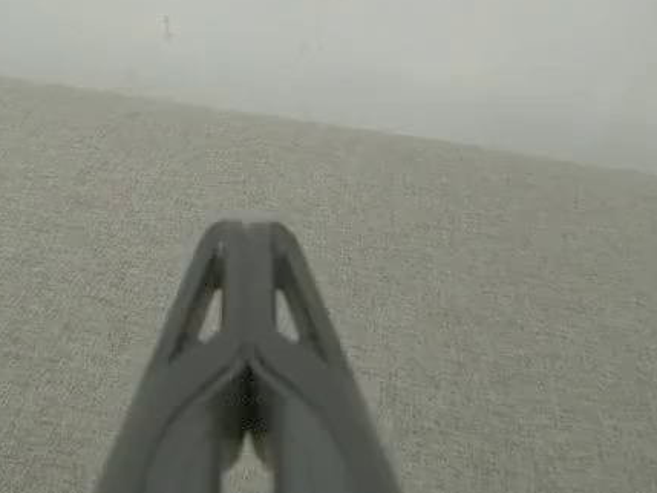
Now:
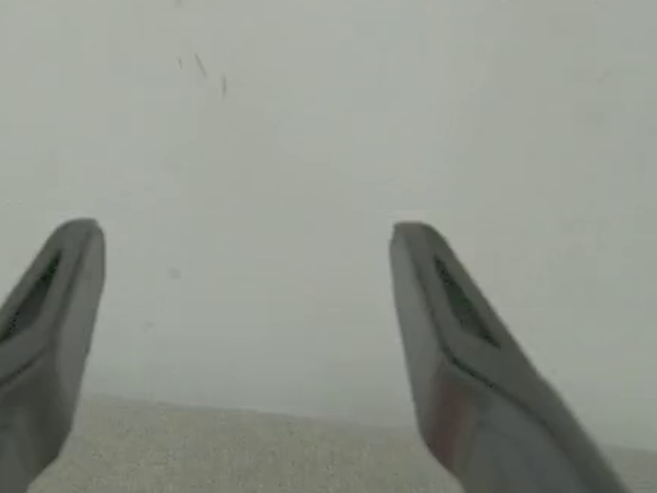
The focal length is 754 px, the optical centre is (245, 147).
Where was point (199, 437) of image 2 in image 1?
[369, 153]
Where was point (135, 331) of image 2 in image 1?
[289, 54]
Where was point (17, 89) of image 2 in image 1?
out of view
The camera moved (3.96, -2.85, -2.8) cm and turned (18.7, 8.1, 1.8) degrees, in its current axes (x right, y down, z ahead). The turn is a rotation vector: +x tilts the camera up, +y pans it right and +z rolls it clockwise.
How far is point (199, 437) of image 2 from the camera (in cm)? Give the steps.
Match in image 1: (369, 153)
Lens distortion: small
Corrected for the turn = (369, 153) rotated by (-18.7, -8.1, -1.8) degrees = (268, 405)
Parallax in x = 268 - 199 = 69 px
Pixels from centre = 268 - 245 = 23 px
Depth = (focal length * move right - pixels from centre * move ahead) / parallax = (754 * 3.96 - 23 * (-2.8)) / 69 = (2985.84 - (-64.4)) / 69 = 3050.24 / 69 = 44.2 cm
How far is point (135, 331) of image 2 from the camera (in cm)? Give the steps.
Match in image 1: (289, 54)
Lens distortion: small
Corrected for the turn = (289, 54) rotated by (-18.7, -8.1, -1.8) degrees = (182, 304)
Parallax in x = 182 - 135 = 47 px
Pixels from centre = 182 - 245 = -63 px
Depth = (focal length * move right - pixels from centre * move ahead) / parallax = (754 * 3.96 - (-63) * (-2.8)) / 47 = (2985.84 - 176.4) / 47 = 2809.44 / 47 = 59.8 cm
